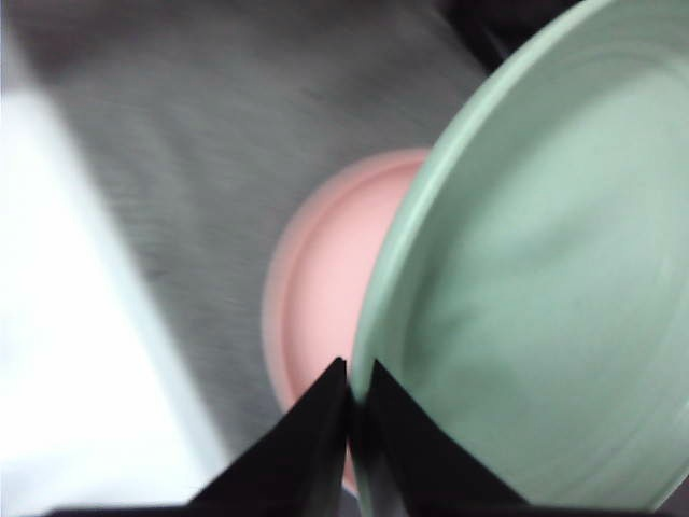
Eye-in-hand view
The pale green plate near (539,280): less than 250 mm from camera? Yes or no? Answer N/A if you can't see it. Yes.
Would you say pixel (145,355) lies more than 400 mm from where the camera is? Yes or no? No.
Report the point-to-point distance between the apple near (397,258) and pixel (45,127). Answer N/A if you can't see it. N/A
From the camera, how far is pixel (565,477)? The camera is 172 mm from pixel (565,477).
